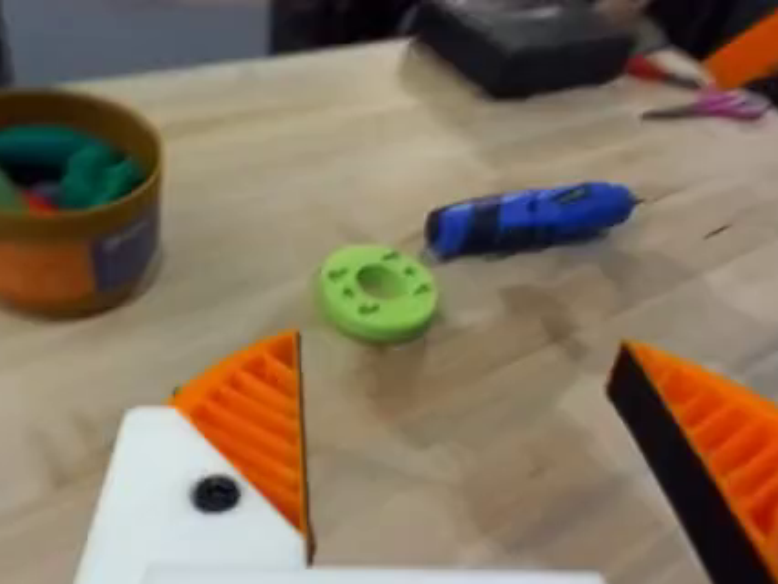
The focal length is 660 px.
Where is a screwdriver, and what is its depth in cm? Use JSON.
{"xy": [512, 221], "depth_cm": 54.3}
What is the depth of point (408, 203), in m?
0.59
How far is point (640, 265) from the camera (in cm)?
58.9
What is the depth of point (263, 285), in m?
0.50
